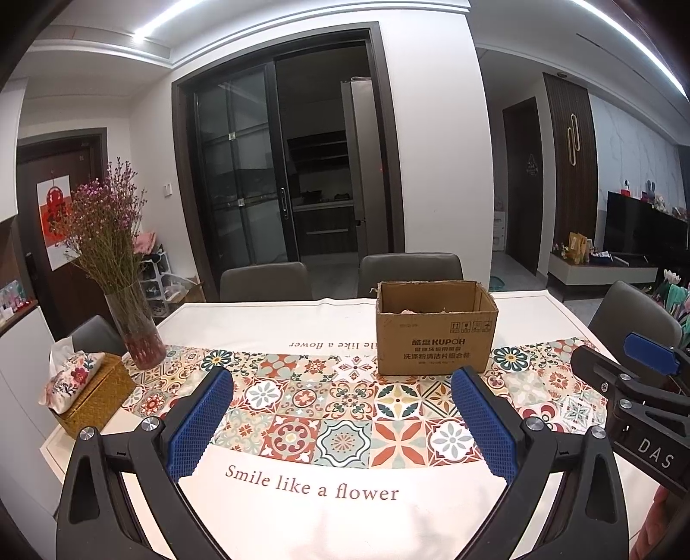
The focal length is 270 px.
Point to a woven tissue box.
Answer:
(97,394)

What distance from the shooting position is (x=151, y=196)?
1.65m

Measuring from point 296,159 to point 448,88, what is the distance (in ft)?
8.87

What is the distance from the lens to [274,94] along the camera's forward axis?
1352 millimetres

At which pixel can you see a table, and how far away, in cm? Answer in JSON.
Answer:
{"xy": [302, 319], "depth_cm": 79.0}

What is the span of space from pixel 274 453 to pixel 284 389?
161mm

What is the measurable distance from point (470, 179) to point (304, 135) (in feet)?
8.80

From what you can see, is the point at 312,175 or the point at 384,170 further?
the point at 312,175

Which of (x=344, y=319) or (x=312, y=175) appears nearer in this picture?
(x=344, y=319)

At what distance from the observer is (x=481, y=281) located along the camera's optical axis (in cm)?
161.0

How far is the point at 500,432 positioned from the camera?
6.7 cm

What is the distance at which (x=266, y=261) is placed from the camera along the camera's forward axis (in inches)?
74.96

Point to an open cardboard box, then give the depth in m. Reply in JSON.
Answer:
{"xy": [436, 332], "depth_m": 0.458}

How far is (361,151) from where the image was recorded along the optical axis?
1582 mm

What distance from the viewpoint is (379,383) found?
1.682 ft

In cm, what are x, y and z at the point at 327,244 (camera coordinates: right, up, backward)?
(-19.7, 68.0, -362.9)

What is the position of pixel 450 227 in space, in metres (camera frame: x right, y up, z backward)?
(0.661, 0.405, -1.498)

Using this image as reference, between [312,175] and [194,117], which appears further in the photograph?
[312,175]

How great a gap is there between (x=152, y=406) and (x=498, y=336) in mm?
872

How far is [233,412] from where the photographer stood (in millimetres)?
461
